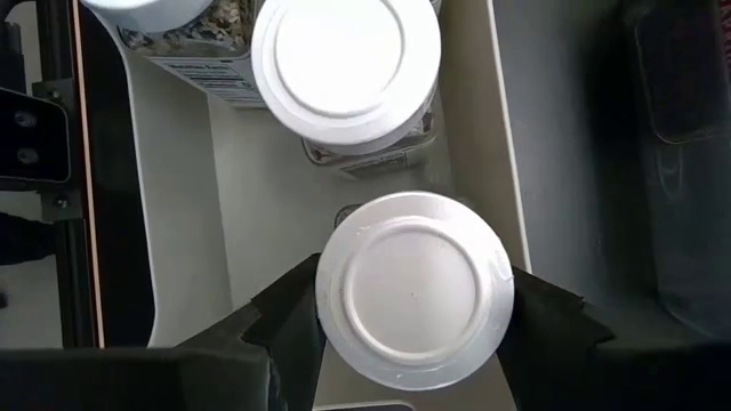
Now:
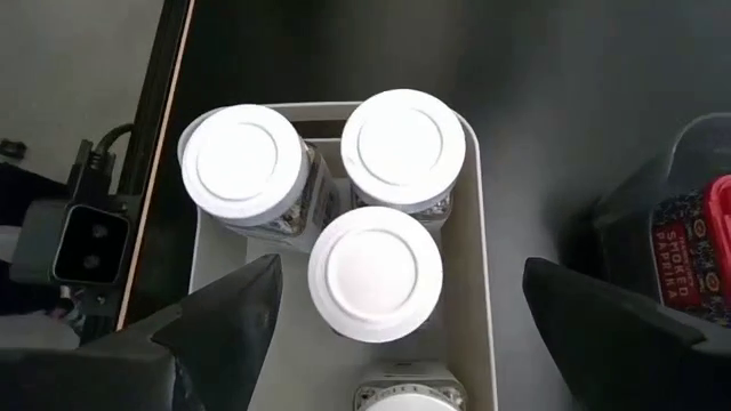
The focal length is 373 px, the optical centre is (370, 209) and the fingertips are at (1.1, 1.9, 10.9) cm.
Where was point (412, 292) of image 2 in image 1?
[403, 57]
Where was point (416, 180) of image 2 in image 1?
out of view
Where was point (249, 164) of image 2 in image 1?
out of view
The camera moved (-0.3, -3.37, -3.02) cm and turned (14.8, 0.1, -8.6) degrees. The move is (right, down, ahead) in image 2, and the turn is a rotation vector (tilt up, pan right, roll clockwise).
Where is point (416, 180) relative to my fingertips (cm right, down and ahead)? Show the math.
Same point in image 1: out of view, so can't triangulate
Depth ≈ 13.3 cm
Right of the camera = (x - centre x) × depth / focal length = (416 - 370) × 13.3 / 373 = 1.6 cm
Down from the camera = (y - centre y) × depth / focal length = (180 - 209) × 13.3 / 373 = -1.0 cm
Offset = (right, down, depth) - fingertips = (1.6, -1.0, 13.3) - (1.1, 1.9, 10.9) = (0.5, -2.9, 2.4) cm
Between the fingers? no
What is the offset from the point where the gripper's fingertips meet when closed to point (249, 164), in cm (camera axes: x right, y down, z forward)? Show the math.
Same point in image 1: out of view, so can't triangulate
Depth ≈ 13.6 cm
Right of the camera = (x - centre x) × depth / focal length = (249 - 370) × 13.6 / 373 = -4.4 cm
Down from the camera = (y - centre y) × depth / focal length = (164 - 209) × 13.6 / 373 = -1.6 cm
Offset = (right, down, depth) - fingertips = (-4.4, -1.6, 13.6) - (1.1, 1.9, 10.9) = (-5.5, -3.5, 2.7) cm
Between the fingers? no
